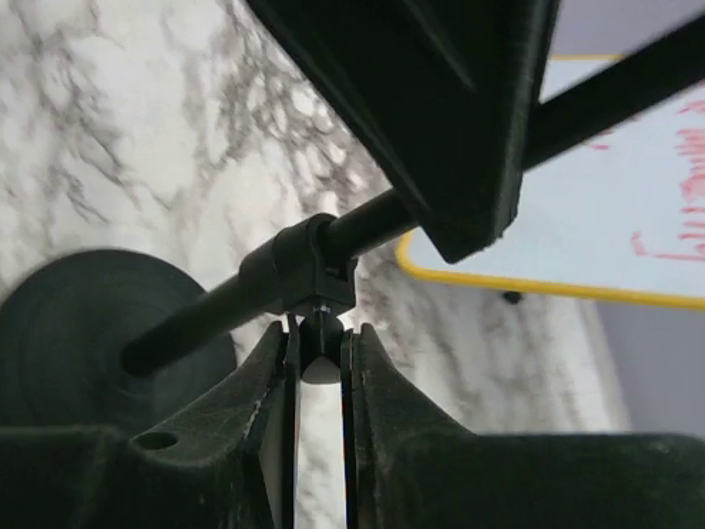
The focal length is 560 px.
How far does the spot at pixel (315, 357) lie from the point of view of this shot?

About 13.8 centimetres from the camera.

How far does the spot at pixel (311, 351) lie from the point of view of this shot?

About 14.0 centimetres from the camera.

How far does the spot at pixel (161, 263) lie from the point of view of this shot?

About 26.6 centimetres from the camera.

